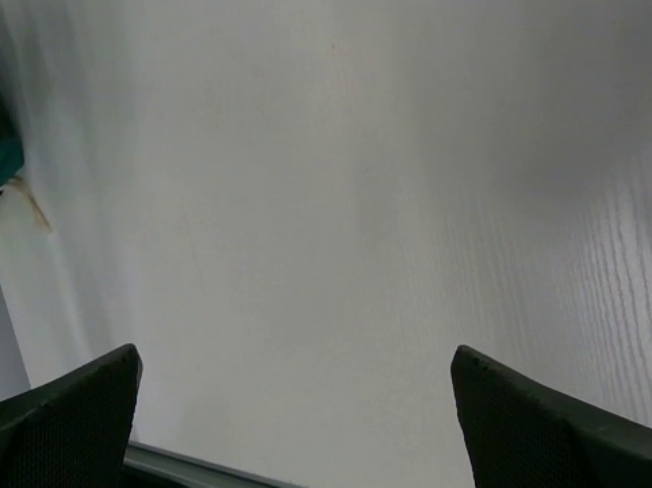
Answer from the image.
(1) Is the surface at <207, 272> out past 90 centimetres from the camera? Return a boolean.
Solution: False
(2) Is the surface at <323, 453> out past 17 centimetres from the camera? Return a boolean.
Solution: True
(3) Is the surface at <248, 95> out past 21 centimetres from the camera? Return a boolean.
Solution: True
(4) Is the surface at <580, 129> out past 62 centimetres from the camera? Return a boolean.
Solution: False
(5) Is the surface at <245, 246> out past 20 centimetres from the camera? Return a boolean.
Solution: True
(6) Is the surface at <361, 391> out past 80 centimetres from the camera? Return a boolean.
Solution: False
